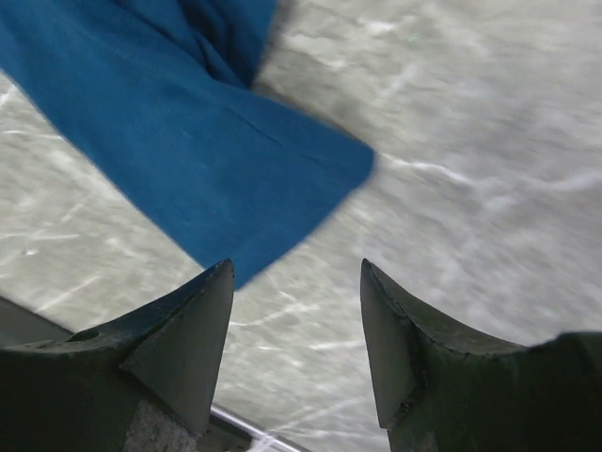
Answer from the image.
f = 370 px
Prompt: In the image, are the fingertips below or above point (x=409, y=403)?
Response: above

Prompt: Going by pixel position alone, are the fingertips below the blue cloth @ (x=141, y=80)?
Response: yes

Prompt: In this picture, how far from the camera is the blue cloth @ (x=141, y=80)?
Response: ~19.9 centimeters

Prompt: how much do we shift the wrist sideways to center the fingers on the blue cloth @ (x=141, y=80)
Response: left 8.6 centimeters

